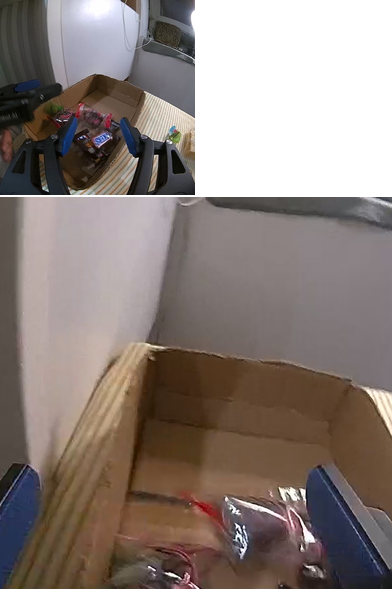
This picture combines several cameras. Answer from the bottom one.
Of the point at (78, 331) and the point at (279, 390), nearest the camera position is the point at (78, 331).
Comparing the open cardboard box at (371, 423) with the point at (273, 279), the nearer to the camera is the open cardboard box at (371, 423).
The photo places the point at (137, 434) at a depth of 0.268 metres.
